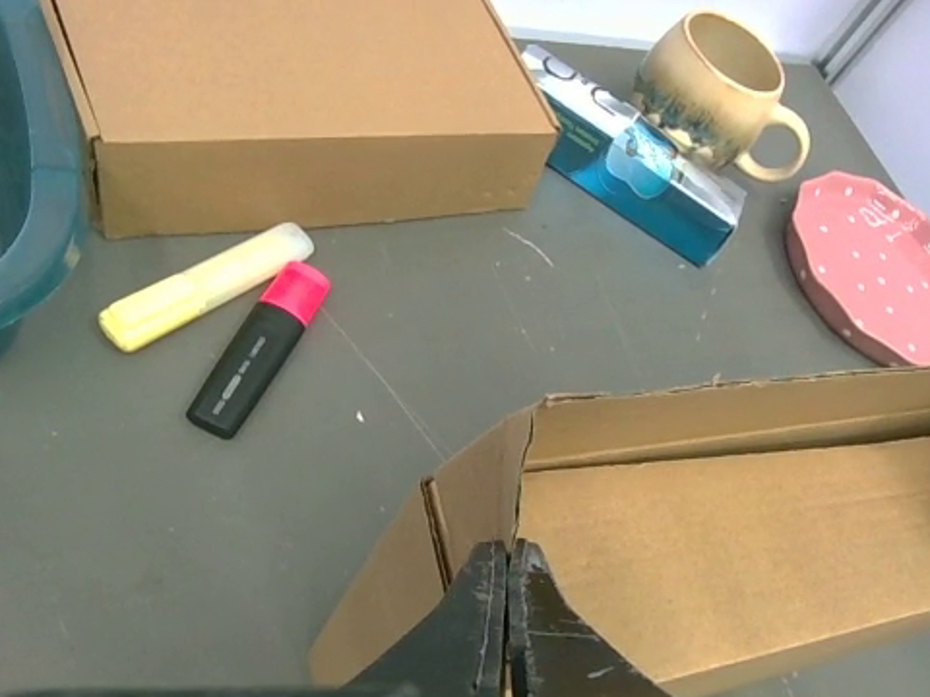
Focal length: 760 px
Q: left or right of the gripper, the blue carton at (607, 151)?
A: Right
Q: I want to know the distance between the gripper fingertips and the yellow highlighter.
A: 28 centimeters
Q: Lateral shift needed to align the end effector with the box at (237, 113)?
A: 13 centimeters to the left
